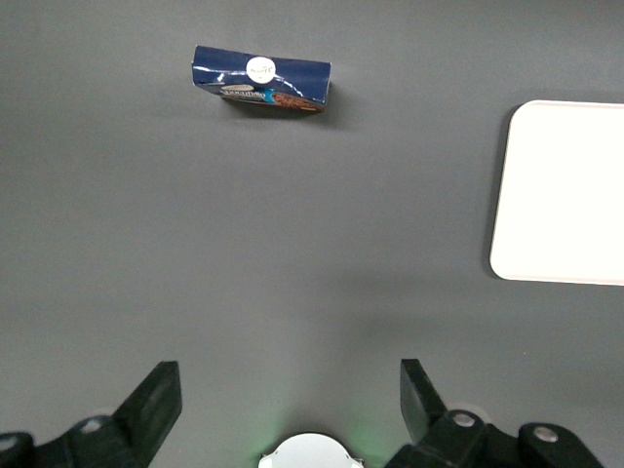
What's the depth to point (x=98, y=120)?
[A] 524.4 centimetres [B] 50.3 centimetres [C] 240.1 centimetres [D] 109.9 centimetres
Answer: B
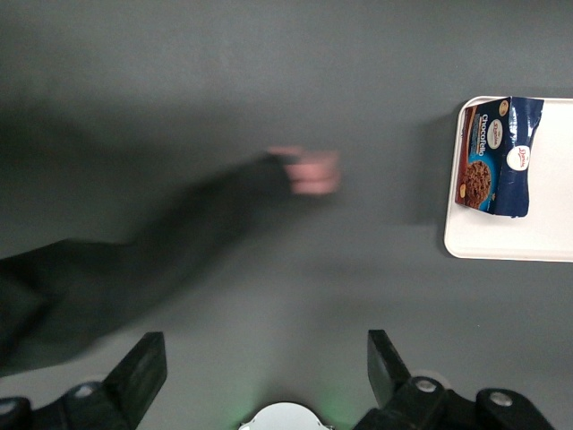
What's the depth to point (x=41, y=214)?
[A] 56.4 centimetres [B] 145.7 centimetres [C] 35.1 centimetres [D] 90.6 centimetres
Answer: A
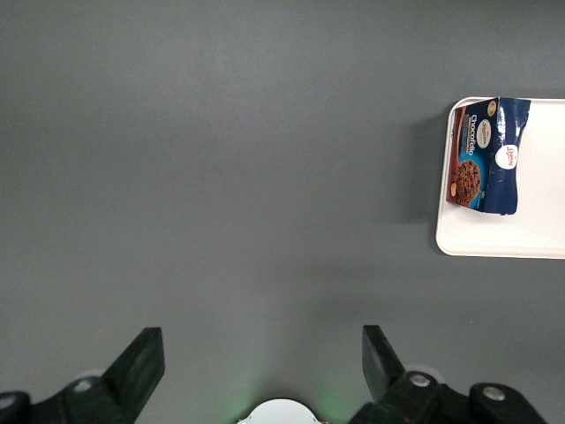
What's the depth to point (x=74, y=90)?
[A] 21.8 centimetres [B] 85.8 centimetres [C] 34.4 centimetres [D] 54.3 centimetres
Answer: D
